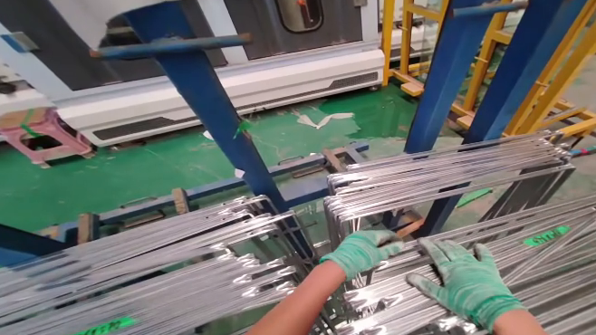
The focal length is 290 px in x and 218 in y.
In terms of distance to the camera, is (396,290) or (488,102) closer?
(396,290)

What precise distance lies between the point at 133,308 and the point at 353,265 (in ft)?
1.147

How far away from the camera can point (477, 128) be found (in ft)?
2.030

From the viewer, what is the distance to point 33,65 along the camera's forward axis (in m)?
1.833

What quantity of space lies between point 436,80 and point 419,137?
192 millimetres

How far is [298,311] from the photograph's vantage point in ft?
1.129

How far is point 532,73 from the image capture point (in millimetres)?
470

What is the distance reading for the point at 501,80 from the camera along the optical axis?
0.515 metres

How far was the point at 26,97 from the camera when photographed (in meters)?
2.187

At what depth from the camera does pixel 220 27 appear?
68.50 inches

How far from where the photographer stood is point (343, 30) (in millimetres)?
2086

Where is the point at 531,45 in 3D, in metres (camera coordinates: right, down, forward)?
(0.395, -0.277, 0.432)

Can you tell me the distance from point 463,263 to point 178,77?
484mm

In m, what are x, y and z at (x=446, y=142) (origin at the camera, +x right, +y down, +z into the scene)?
(0.943, -0.216, 1.681)

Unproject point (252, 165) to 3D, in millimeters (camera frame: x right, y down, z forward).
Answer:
(-77, -3, 545)

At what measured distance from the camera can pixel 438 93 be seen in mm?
537

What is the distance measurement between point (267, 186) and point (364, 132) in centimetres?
166.0

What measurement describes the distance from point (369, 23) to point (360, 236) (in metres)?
2.198

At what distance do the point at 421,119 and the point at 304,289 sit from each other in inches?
20.21
